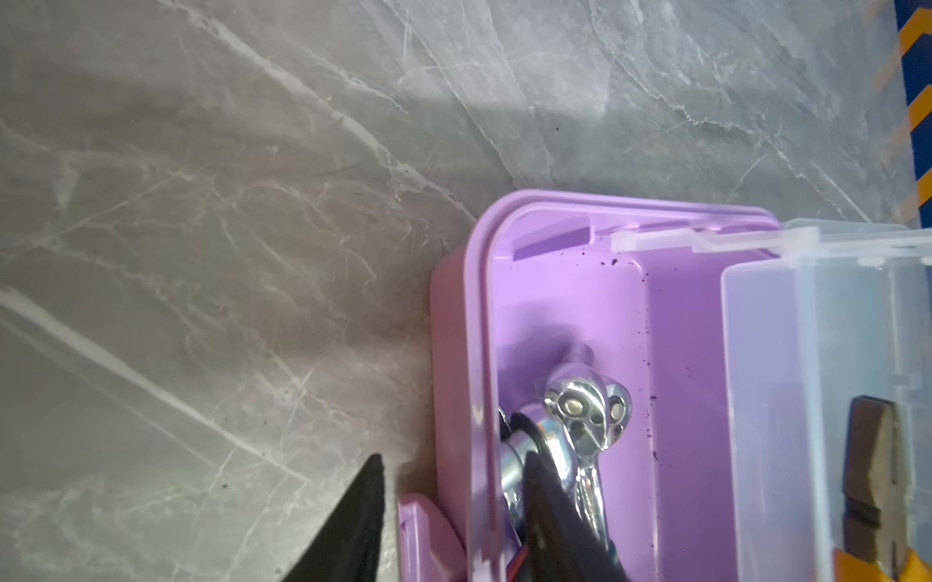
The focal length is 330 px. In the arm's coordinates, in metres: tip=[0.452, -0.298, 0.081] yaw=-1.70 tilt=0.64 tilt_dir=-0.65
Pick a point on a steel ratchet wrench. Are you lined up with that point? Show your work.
Steel ratchet wrench: at (585, 412)
Where the gripper would land, going straight down: (451, 474)
Error right in the picture ≈ 0.079 m
Error up in the picture ≈ -0.001 m
Picture right, in the arm's axes = (cos(yaw), sin(yaw)) = (cos(-1.70), sin(-1.70)) = (-0.129, -0.992)
Picture up, in the arm's axes = (-sin(yaw), cos(yaw)) = (0.992, -0.129)
Move = error right × picture right + error up × picture up = 0.079 × (-0.129, -0.992) + (-0.001) × (0.992, -0.129) = (-0.011, -0.078) m
Target = tip + move = (0.452, -0.298) + (-0.011, -0.078) = (0.441, -0.376) m
Length of the move = √((-0.011)² + (-0.078)²) = 0.079 m
Lined up (within 0.02 m)? 0.079 ≥ 0.02, so no
